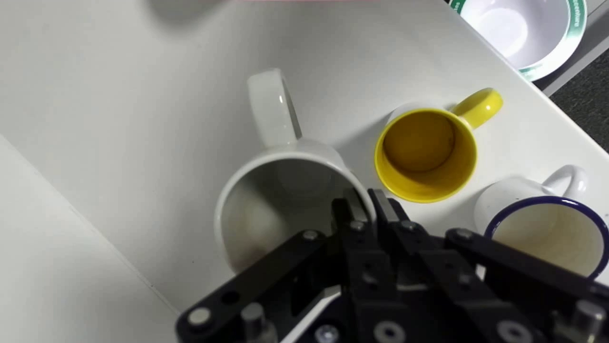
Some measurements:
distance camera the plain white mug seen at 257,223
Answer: Approx. 7.5 inches.
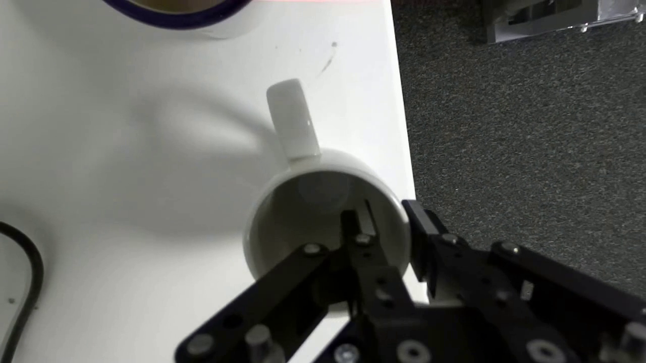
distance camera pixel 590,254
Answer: Approx. 50.9 inches.
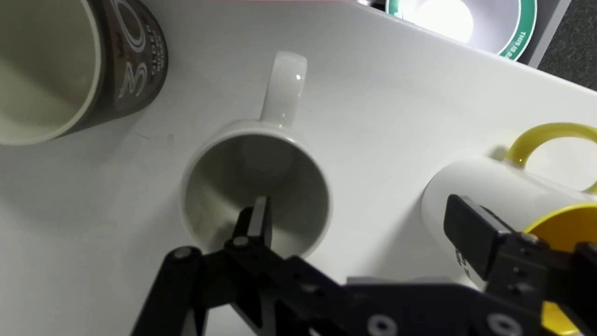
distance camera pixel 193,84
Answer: Approx. 8.8 inches.
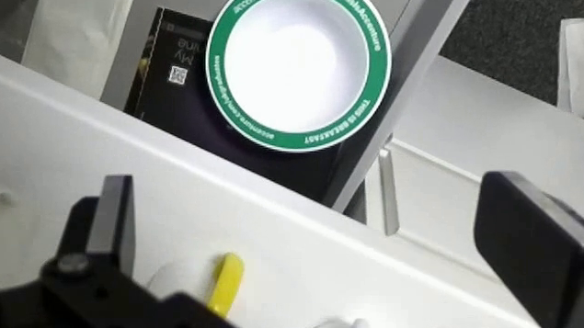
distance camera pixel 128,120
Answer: Approx. 19.1 inches.
